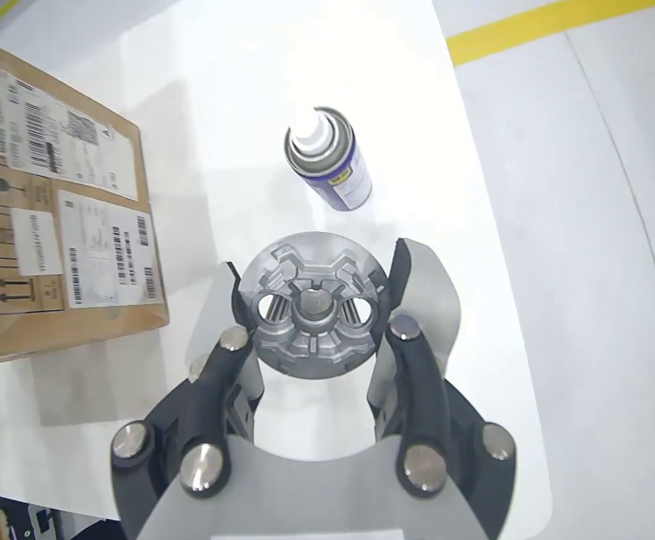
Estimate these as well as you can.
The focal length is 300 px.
Camera-to-can near column 329, row 168 range?
[A] 90 millimetres
[B] 176 millimetres
-> B
How much distance lies between the can near column 329, row 168 and point column 567, row 431, point to point?
[A] 478 millimetres
[B] 1850 millimetres
[C] 243 millimetres
[D] 941 millimetres
-> D
i need the depth for point column 627, row 387
[A] 698 millimetres
[B] 450 millimetres
-> A
